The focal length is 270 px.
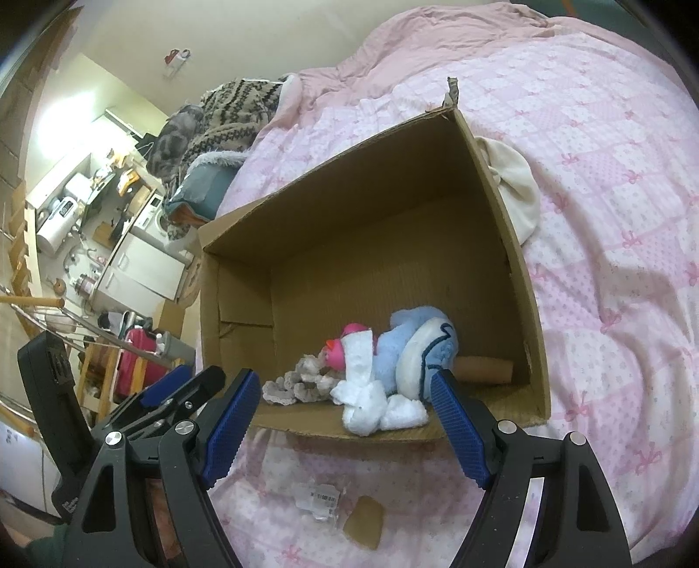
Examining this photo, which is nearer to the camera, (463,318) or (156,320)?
(463,318)

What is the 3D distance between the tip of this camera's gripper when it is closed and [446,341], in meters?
0.08

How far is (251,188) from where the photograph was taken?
1.811 ft

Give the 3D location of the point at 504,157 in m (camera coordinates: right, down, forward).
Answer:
(0.163, -0.152, 0.215)

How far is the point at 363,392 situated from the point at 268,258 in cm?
22.9

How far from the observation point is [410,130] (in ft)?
0.47

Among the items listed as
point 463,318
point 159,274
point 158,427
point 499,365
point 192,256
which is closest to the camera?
point 158,427

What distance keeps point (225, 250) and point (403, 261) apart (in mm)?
193

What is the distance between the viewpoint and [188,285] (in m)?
2.29

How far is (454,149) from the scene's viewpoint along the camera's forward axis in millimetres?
158

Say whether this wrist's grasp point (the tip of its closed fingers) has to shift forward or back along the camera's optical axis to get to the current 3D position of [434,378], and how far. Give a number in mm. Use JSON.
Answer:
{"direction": "back", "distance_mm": 19}

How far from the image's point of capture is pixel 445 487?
0.528ft

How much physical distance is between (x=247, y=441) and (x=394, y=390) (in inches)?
9.48

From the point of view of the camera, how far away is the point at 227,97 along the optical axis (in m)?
0.71

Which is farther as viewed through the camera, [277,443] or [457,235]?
[277,443]

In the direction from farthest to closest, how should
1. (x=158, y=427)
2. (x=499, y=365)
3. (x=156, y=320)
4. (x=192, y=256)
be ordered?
(x=192, y=256)
(x=156, y=320)
(x=499, y=365)
(x=158, y=427)

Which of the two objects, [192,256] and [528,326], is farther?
[192,256]

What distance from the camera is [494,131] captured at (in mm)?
278

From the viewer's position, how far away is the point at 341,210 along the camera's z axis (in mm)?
238

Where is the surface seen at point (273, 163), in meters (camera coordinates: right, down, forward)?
(-0.191, -0.361, 0.610)

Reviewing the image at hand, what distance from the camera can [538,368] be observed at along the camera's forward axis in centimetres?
10.2

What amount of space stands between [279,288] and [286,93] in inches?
34.78

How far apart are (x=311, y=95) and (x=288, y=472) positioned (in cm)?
117.4

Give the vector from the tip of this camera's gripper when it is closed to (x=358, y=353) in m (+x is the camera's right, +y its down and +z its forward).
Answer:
(0.006, -0.005, 0.040)

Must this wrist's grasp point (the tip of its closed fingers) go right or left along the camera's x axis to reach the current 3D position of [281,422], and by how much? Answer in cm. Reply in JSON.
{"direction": "left", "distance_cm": 5.4}

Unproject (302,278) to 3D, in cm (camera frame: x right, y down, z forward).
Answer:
(-5.4, -3.0, 31.7)

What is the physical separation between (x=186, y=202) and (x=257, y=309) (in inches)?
15.31
